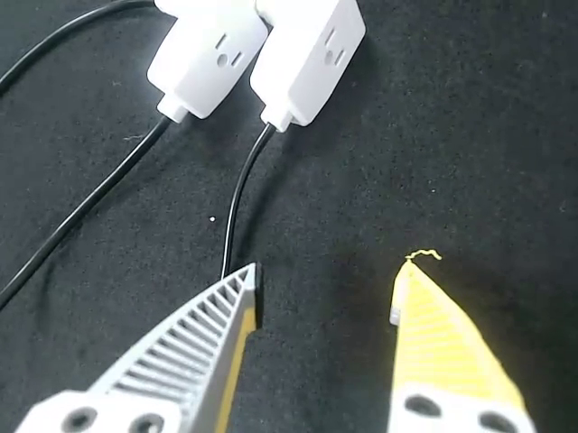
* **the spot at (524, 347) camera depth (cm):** 13.0
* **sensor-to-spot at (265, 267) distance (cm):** 16.1
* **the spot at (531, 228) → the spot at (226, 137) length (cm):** 12.2
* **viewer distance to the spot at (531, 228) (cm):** 13.7
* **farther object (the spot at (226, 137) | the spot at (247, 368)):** spot at (226, 137)
